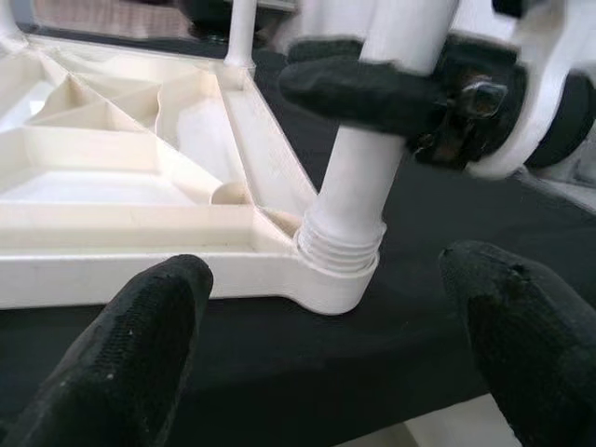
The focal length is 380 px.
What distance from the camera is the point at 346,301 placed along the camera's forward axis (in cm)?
24.0

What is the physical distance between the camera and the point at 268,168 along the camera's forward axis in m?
0.348

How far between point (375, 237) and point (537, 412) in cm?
15.9

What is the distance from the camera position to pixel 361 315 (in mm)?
253

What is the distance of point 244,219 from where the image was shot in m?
0.259

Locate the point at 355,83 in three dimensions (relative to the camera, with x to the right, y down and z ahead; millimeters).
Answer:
(21, -54, 150)

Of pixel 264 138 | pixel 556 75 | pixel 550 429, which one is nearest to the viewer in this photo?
pixel 550 429

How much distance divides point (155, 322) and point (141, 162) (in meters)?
0.289

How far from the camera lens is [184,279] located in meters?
0.086

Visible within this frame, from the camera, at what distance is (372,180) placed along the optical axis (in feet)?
0.643

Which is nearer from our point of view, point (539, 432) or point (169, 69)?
point (539, 432)

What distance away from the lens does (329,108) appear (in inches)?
6.13

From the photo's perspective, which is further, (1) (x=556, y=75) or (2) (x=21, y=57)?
(2) (x=21, y=57)

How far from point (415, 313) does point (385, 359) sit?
0.042 m

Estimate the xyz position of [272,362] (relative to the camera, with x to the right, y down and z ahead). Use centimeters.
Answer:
(-1.7, 7.8, 21.4)

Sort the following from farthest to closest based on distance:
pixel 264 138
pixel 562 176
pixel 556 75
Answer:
pixel 264 138 → pixel 562 176 → pixel 556 75

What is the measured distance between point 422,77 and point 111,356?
0.489 feet

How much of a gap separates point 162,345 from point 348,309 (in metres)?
0.189

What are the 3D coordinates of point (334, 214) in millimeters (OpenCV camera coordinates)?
(18, -4, 214)

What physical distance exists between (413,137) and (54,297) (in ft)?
0.643

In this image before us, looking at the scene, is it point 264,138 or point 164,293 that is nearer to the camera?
point 164,293

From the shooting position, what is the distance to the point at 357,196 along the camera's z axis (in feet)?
0.666

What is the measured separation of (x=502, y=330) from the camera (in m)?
0.074
